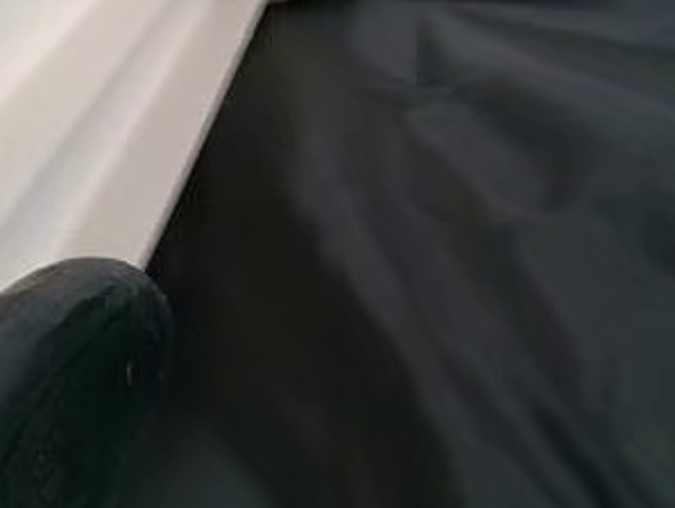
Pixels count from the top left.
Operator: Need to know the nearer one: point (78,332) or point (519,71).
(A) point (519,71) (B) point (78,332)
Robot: B
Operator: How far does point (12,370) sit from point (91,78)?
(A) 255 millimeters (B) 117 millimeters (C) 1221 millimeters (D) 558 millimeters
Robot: A
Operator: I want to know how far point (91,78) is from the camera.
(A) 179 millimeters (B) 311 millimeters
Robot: B
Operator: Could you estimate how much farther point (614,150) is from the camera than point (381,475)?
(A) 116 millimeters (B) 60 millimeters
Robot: A
